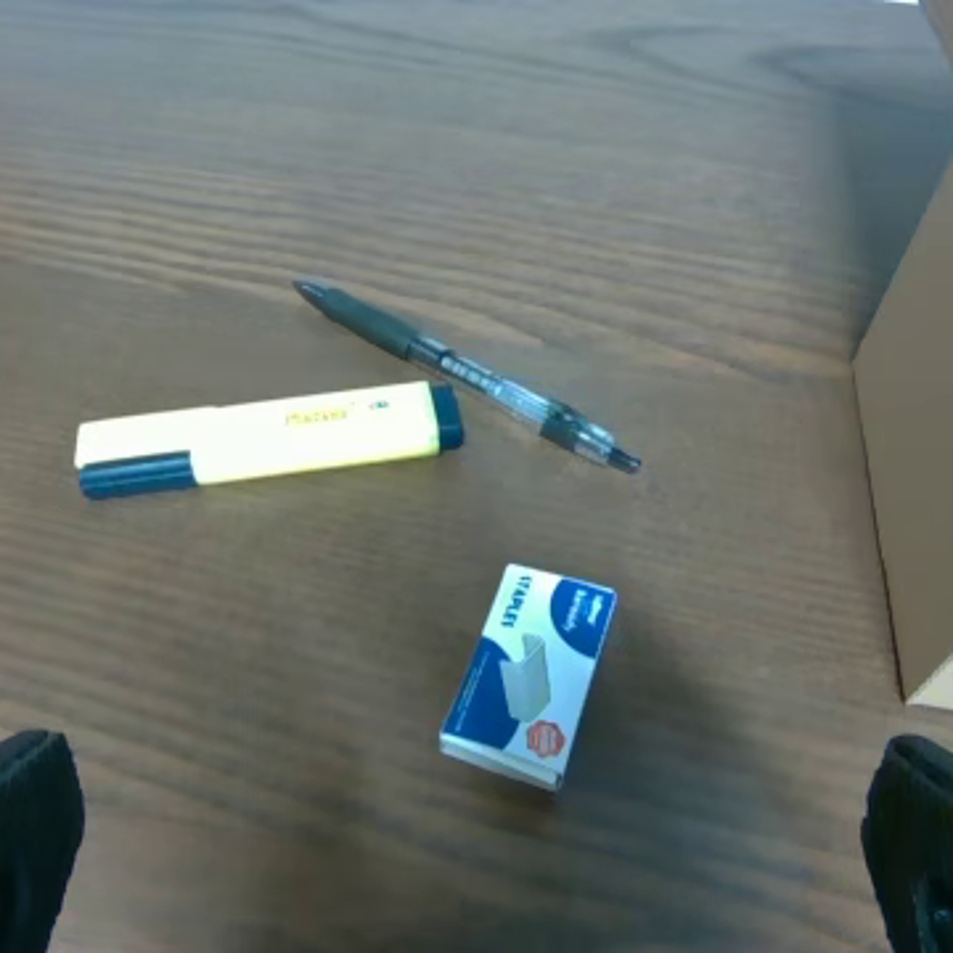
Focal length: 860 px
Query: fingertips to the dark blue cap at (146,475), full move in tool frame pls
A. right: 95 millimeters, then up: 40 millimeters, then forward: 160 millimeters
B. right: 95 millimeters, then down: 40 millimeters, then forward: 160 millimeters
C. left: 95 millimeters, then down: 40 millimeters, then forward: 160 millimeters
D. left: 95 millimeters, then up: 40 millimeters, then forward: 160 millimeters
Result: C.
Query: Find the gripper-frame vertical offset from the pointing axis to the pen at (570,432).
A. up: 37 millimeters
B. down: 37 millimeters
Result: B.
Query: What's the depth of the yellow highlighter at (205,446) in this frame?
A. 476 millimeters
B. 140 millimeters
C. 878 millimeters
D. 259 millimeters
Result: D.
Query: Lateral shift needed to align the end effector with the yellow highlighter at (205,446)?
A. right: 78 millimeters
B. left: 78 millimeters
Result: B.
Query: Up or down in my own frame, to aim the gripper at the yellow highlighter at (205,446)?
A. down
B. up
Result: A.
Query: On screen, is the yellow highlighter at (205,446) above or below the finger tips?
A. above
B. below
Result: A.
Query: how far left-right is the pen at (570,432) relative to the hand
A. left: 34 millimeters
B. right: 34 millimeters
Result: B.
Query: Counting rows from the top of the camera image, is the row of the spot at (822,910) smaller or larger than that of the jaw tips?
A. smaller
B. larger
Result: B.
